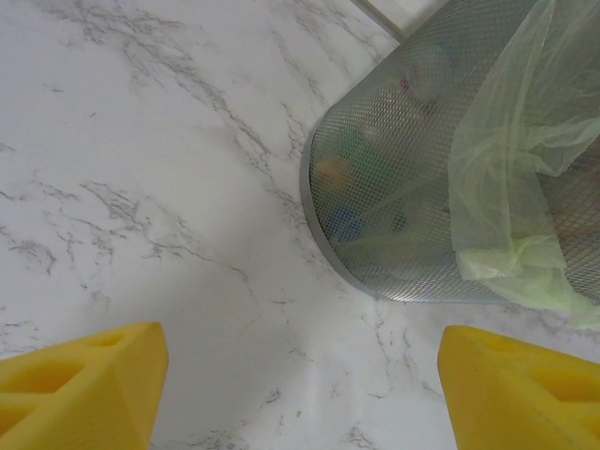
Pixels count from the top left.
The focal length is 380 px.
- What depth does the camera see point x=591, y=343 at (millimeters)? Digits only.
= 581
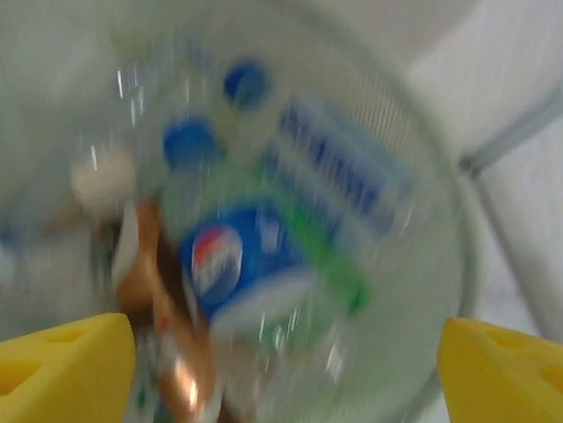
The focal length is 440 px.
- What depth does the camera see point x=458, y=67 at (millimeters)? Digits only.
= 565
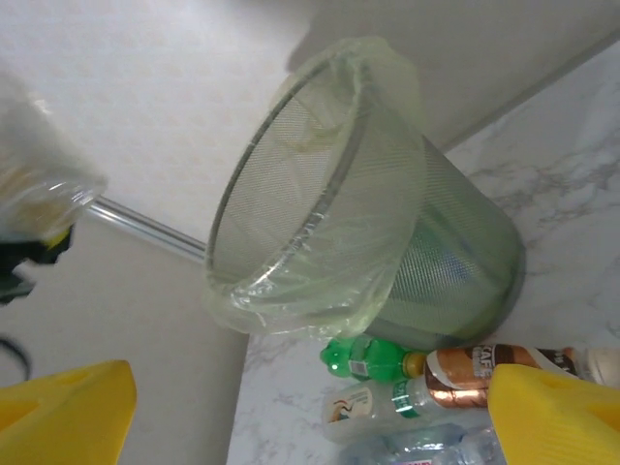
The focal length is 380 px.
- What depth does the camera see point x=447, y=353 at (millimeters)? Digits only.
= 394
